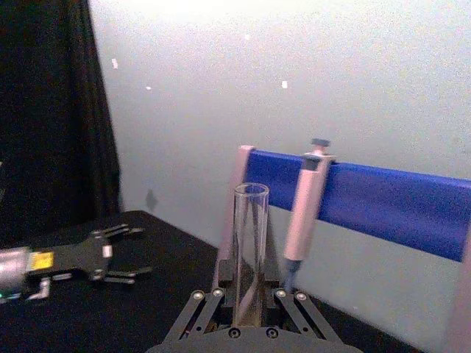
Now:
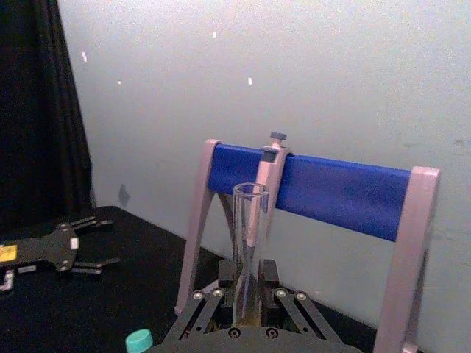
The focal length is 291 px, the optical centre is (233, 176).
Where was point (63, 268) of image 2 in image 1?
[96, 277]
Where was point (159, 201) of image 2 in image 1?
[187, 207]
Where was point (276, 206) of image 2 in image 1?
[318, 217]
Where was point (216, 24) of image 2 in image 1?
[248, 27]
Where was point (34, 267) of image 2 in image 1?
[69, 275]
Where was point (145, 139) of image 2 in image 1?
[173, 145]
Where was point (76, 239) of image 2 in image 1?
[108, 247]
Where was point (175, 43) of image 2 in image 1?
[205, 47]
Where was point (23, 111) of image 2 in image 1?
[57, 118]
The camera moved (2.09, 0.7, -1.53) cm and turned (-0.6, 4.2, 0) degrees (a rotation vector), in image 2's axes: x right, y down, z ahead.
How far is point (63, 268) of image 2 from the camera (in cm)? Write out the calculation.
In image 1: (96, 277)
Lens distortion: small
Without the rotation = (96, 277) rotated by (0.6, -4.2, 0) degrees = (70, 277)
Parallax in y = 277 − 268 = 9 px, too small to triangulate
Depth by eye ≈ 37.2 cm
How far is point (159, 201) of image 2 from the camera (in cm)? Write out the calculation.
In image 1: (187, 207)
Lens distortion: small
Without the rotation = (187, 207) rotated by (0.6, -4.2, 0) degrees = (165, 204)
Parallax in x = 165 − 159 = 6 px, too small to triangulate
Depth by eye ≈ 76.2 cm
